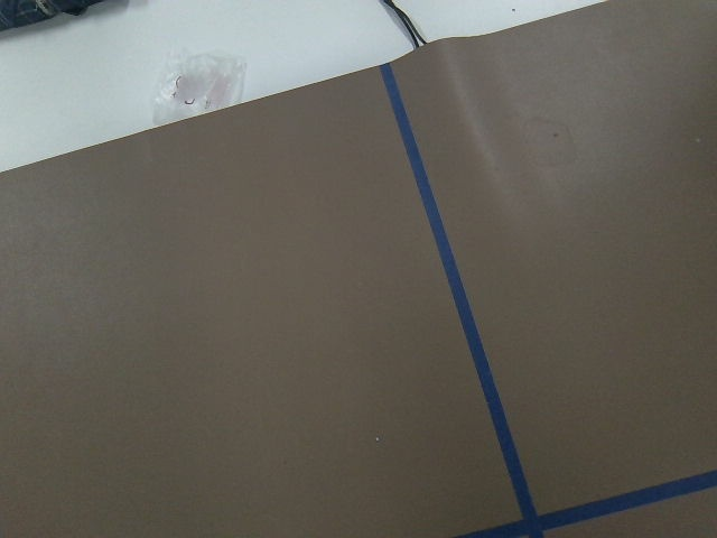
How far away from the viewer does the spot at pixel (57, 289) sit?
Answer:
Roughly 457 mm.
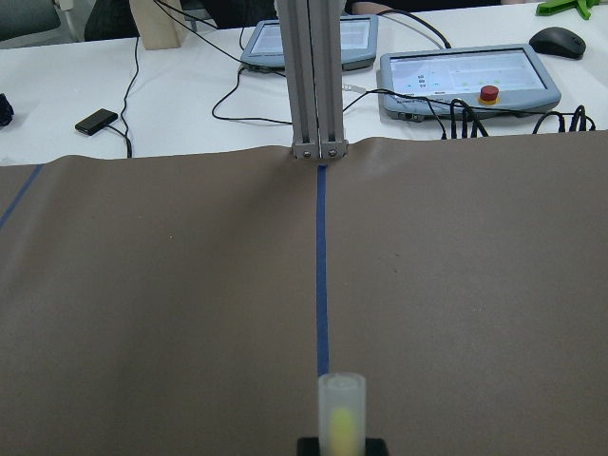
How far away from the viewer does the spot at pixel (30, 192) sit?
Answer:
Roughly 581 mm.
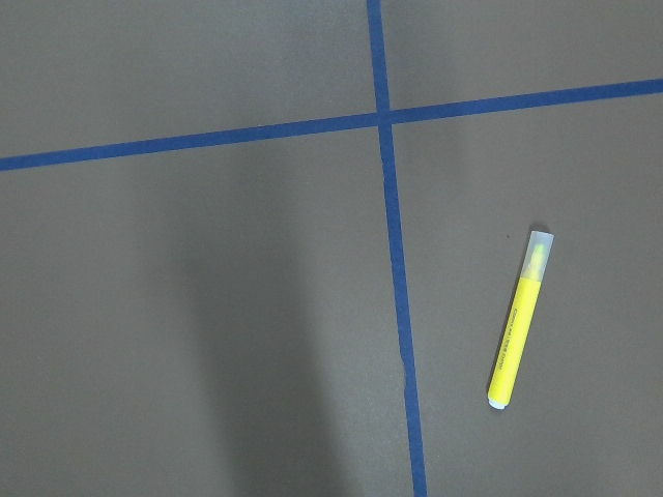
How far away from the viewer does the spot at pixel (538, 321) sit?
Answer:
Roughly 358 mm.
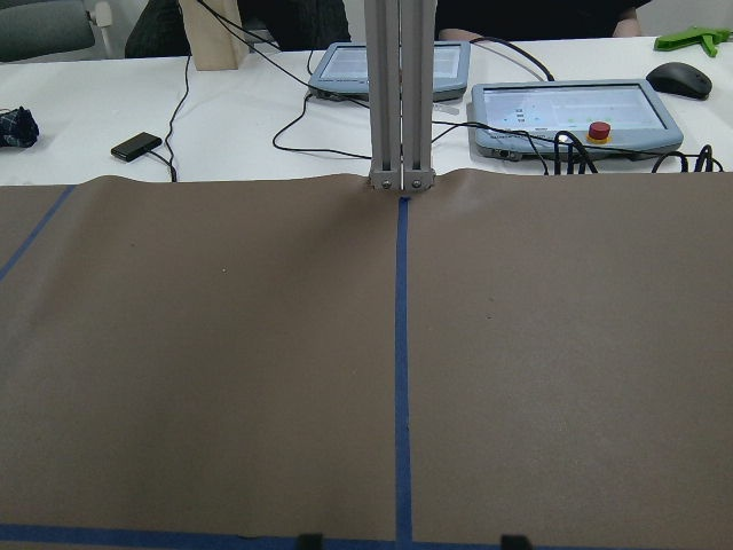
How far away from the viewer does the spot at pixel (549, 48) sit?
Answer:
Roughly 1121 mm.
